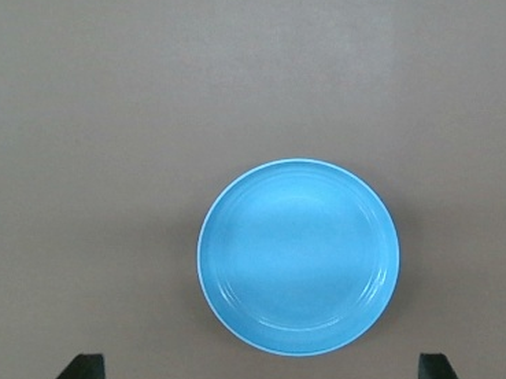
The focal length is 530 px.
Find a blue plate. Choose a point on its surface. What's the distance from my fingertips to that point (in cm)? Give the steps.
Where the fingertips would meet: pixel (263, 365), depth ≈ 16.4 cm
Blue plate: pixel (299, 240), depth ≈ 53.6 cm
Ahead = object depth - fingertip depth = 53.6 - 16.4 = 37.2 cm
Right of the fingertips ≈ 1.4 cm
Down from the fingertips ≈ 1.5 cm
Total distance = sqrt(ahead^2 + right^2 + down^2) = sqrt(37.2^2 + 1.4^2 + 1.5^2) = 37.3 cm
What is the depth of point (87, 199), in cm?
53.7
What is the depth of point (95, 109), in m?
0.53
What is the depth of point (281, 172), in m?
0.52
